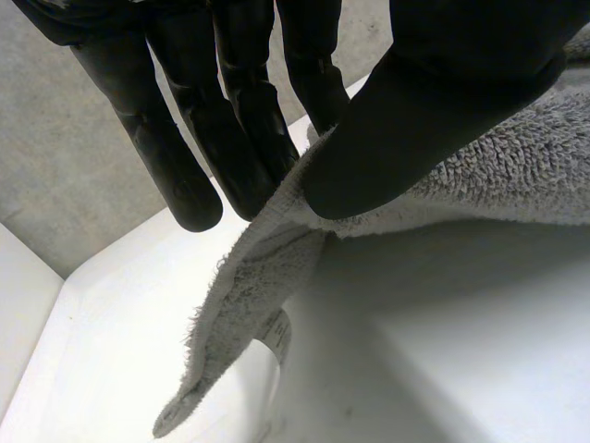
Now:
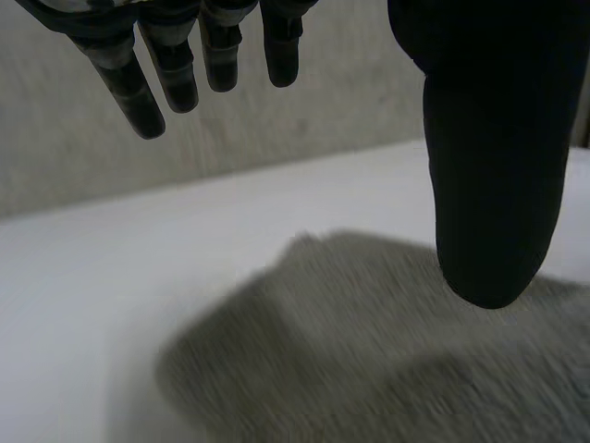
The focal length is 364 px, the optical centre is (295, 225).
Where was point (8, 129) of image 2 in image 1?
[106, 119]
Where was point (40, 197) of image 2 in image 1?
[143, 172]
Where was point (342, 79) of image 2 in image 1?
out of view
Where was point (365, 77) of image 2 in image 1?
out of view
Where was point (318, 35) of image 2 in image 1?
out of view
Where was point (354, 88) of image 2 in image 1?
out of view
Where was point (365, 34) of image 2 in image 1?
out of view
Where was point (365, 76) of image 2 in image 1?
out of view
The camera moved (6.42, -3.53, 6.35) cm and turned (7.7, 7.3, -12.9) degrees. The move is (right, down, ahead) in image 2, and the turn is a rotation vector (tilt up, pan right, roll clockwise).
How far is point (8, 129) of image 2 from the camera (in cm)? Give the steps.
Match in image 1: (106, 119)
Lens distortion: small
Without the rotation = (106, 119) rotated by (-7.7, -7.3, 12.9) degrees = (77, 119)
Parallax in x = 77 - 8 = 69 px
Pixels from centre = 77 - 295 = -218 px
Depth = (focal length * move right - pixels from centre * move ahead) / parallax = (364 * 6.42 - (-218) * 6.35) / 69 = (2336.88 - (-1384.3)) / 69 = 3721.18 / 69 = 53.9 cm
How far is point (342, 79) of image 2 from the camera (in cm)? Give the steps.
Match in image 1: out of view, so can't triangulate
Depth by eye: about 73.3 cm
